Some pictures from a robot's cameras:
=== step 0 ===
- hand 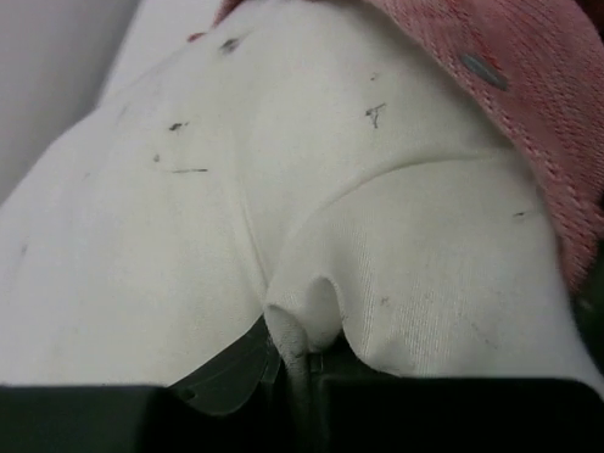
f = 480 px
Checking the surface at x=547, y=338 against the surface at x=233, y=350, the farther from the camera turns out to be the surface at x=233, y=350.
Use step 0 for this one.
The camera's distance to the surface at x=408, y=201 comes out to 8.9 centimeters.
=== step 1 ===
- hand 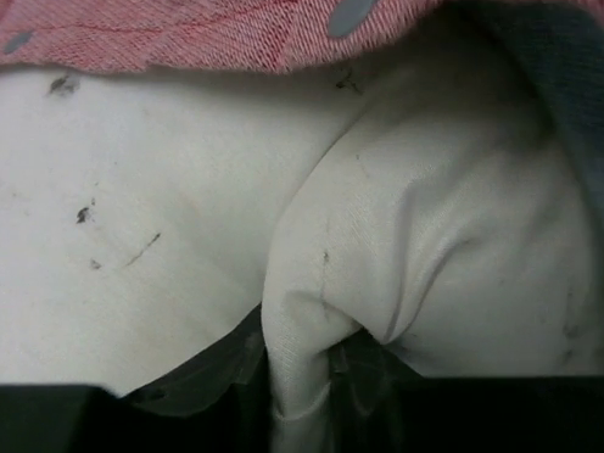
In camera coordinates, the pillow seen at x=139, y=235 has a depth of 14.6 centimeters.
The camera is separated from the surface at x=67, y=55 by 16.8 centimeters.
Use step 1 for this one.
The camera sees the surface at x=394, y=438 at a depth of 3.2 centimeters.
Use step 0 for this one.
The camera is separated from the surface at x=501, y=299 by 7.4 centimeters.
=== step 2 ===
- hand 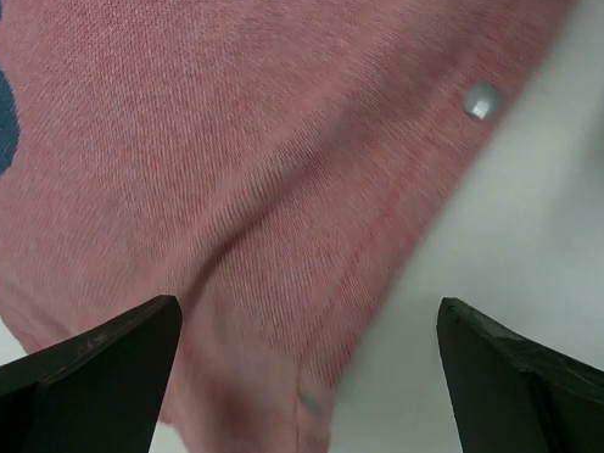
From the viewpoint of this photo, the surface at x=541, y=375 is 7.9 centimeters away.
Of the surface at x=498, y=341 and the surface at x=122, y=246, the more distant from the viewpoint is the surface at x=122, y=246.
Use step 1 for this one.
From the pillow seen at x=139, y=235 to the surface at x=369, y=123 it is 7.7 centimeters.
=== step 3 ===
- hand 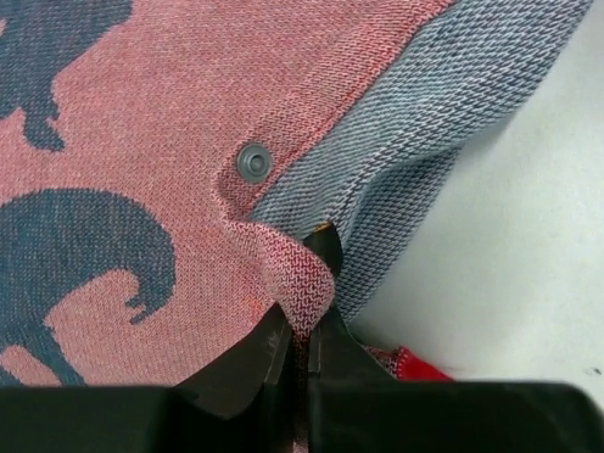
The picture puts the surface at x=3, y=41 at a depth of 21.5 centimeters.
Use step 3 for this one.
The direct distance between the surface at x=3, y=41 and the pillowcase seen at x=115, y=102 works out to 6.5 centimeters.
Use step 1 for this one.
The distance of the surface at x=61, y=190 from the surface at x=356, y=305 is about 11.1 centimeters.
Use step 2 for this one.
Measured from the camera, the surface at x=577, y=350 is 16.4 centimeters away.
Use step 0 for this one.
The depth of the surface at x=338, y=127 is 10.8 centimeters.
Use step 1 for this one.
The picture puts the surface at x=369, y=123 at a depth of 11.5 centimeters.
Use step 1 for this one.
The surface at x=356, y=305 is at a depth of 10.0 centimeters.
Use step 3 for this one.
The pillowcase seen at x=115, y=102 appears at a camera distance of 19.6 centimeters.
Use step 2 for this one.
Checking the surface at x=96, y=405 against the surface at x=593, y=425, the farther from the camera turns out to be the surface at x=96, y=405.
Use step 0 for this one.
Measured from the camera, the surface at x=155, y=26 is 52.3 centimeters away.
